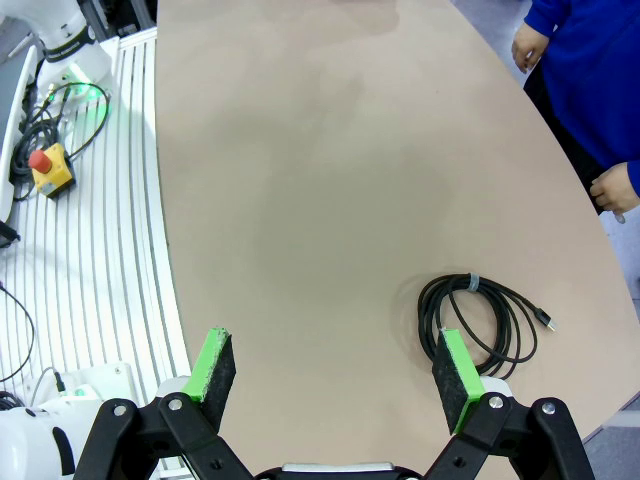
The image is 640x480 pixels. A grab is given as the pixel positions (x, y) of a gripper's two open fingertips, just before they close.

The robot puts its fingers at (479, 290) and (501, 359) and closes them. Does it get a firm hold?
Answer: No

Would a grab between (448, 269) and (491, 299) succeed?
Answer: No

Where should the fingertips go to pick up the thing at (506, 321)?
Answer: [[474, 363], [476, 329]]

